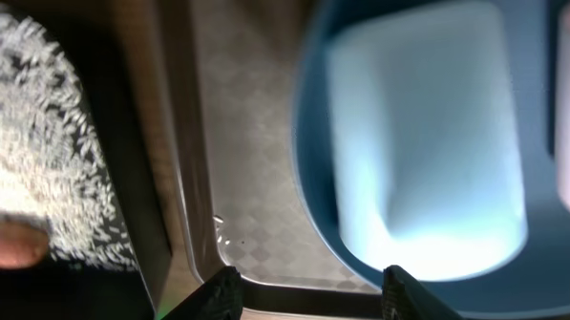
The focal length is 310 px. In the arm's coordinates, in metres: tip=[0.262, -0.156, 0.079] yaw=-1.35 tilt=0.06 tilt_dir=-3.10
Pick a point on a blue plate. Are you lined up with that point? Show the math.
Blue plate: pixel (552, 283)
Spot straight below the gripper: (307, 197)
Gap right in the picture: about 0.128 m
Gap up in the picture: about -0.051 m
Picture right, in the arm's axes = (cos(yaw), sin(yaw)) = (cos(-1.35), sin(-1.35)) = (0.219, -0.976)
Picture up, in the arm's axes = (-sin(yaw), cos(yaw)) = (0.976, 0.219)
Move = gap right * picture right + gap up * picture up = 0.128 * (0.219, -0.976) + (-0.051) * (0.976, 0.219) = (-0.022, -0.136) m
Target = tip + move = (0.262, -0.156) + (-0.022, -0.136) = (0.240, -0.292) m
Distance to move = sqrt((-0.022)^2 + (-0.136)^2) = 0.138 m
Lined up (within 0.02 m)? 0.138 >= 0.02, so no
